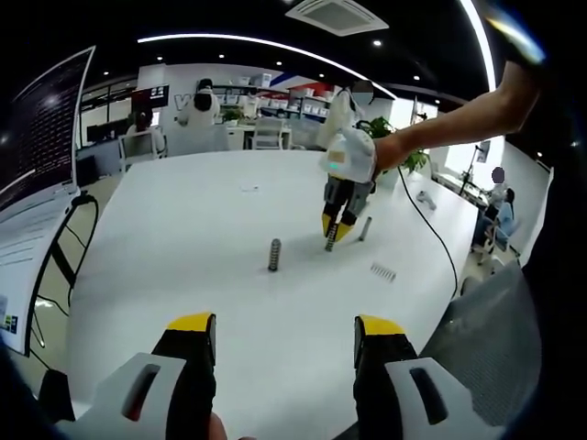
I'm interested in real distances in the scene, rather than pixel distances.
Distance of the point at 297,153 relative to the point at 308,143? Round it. ~190 centimeters
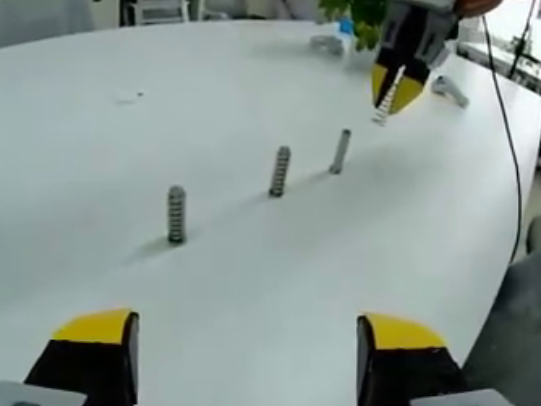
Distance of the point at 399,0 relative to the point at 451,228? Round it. ~27 centimeters
